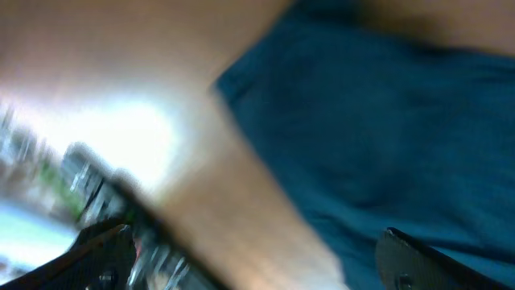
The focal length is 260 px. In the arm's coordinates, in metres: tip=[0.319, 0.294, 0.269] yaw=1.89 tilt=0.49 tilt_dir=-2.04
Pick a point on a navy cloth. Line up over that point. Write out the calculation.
Navy cloth: pixel (374, 113)
Where the gripper would land: (328, 152)
Gap right in the picture ≈ 0.055 m
Gap up in the picture ≈ 0.052 m
Picture right, in the arm's axes = (cos(yaw), sin(yaw)) = (cos(1.89), sin(1.89)) = (-0.314, 0.949)
Picture up, in the arm's axes = (-sin(yaw), cos(yaw)) = (-0.949, -0.314)
Move = gap right × picture right + gap up × picture up = 0.055 × (-0.314, 0.949) + 0.052 × (-0.949, -0.314) = (-0.067, 0.036) m
Target = tip + move = (0.319, 0.294) + (-0.067, 0.036) = (0.252, 0.330) m
Distance to move = √((-0.067)² + 0.036²) = 0.076 m
Lined up already (within 0.02 m)? 0.076 ≥ 0.02, so no
